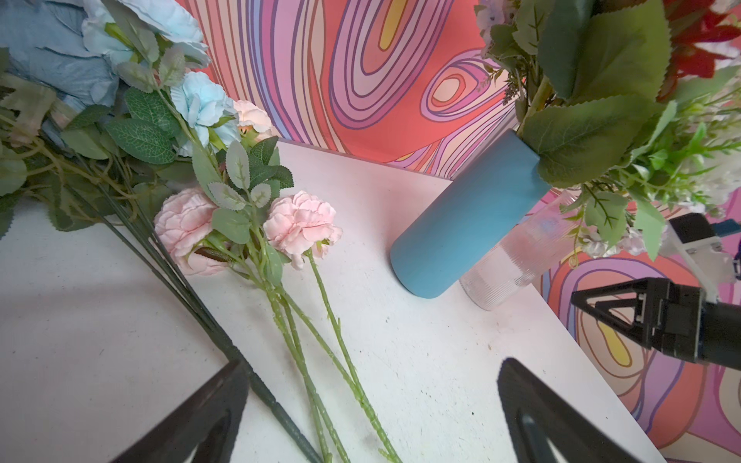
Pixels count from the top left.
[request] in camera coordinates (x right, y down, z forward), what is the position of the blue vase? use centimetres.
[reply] (12.7, -3.4, 26.8)
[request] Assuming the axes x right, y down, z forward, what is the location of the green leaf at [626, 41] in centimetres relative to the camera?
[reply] (15.3, -10.5, 15.5)
